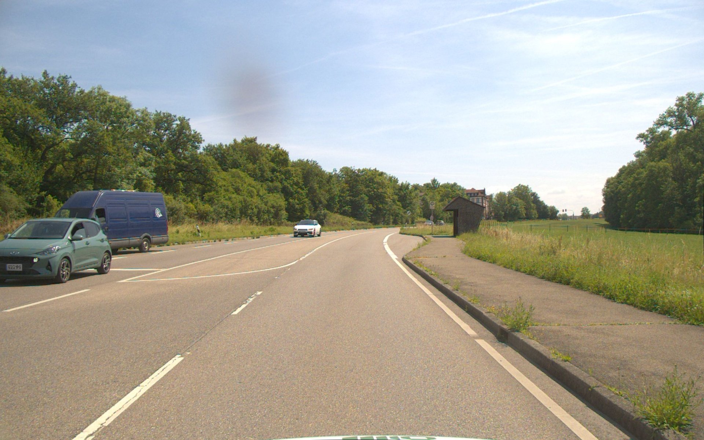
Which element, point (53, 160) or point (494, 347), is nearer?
point (494, 347)

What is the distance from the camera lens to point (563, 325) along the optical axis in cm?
756

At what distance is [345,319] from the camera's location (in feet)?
29.8

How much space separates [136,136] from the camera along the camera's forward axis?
2075 inches

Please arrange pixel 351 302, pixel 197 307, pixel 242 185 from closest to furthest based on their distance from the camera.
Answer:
1. pixel 197 307
2. pixel 351 302
3. pixel 242 185

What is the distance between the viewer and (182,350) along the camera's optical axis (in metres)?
6.96

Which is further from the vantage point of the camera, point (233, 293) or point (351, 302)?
point (233, 293)

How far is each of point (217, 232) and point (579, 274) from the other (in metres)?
42.0

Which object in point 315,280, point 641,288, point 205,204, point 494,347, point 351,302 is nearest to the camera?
point 494,347

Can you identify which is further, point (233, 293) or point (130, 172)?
point (130, 172)

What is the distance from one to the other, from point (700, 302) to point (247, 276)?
1103cm

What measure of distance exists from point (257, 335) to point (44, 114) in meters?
44.6

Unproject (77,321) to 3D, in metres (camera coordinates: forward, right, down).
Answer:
(8.91, -4.22, 1.50)

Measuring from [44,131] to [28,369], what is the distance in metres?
44.3

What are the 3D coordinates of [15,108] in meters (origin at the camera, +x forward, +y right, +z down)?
(44.22, -25.55, -7.67)

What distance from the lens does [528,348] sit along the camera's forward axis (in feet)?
22.6

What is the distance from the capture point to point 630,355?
5931 mm

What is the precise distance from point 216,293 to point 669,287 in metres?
8.38

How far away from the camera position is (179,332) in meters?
8.06

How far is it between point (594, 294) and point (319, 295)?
519 cm

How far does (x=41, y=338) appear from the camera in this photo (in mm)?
7614

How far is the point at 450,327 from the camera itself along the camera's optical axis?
8446 millimetres

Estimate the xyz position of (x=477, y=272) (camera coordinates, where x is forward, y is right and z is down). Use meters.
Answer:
(15.01, 3.03, 1.37)
